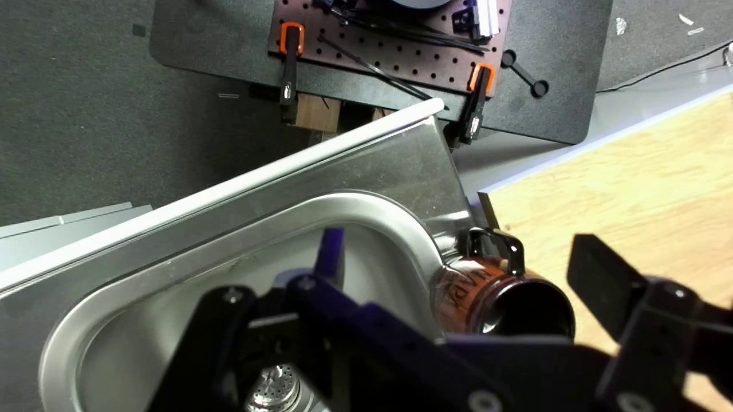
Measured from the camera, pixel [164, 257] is 40.4 cm away.
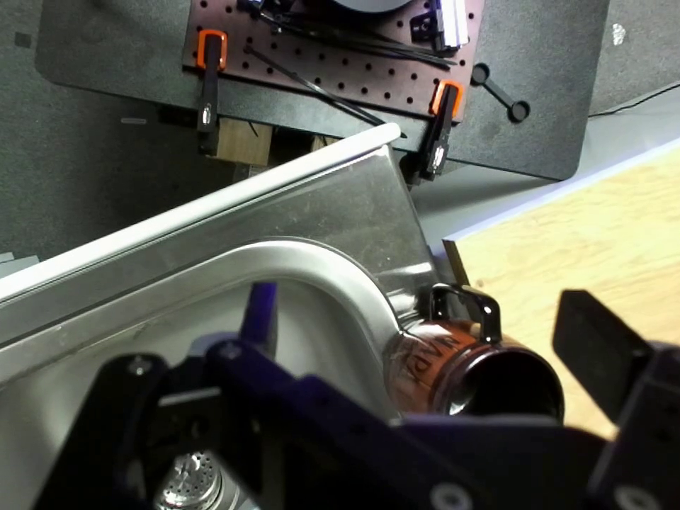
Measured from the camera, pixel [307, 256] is 42.1 cm away.
